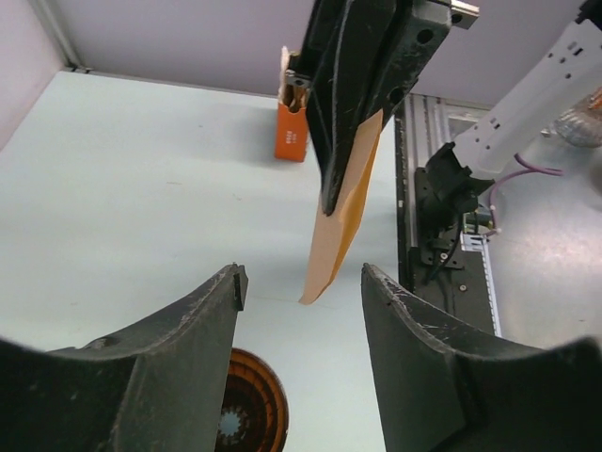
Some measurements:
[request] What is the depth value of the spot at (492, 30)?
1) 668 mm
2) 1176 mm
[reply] 1
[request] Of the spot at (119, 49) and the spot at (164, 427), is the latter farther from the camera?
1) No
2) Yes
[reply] 1
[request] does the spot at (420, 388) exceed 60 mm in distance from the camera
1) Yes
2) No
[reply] 1
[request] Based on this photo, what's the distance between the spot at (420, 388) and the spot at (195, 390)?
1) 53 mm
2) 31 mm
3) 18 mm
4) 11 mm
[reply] 1
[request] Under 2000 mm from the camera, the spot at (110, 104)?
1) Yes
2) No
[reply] 1
